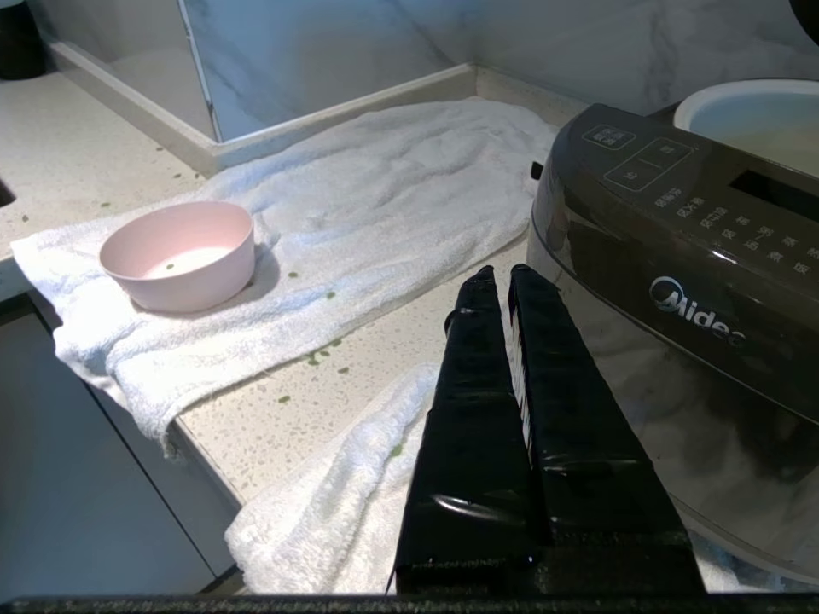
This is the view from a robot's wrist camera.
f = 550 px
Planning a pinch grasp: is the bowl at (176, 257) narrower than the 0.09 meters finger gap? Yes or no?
no
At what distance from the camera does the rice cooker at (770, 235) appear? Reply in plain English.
Depth: 0.207 meters.
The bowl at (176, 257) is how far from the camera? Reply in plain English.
Somewhere near 0.492 meters.
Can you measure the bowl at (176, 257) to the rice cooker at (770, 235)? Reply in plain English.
Estimated: 0.473 meters.
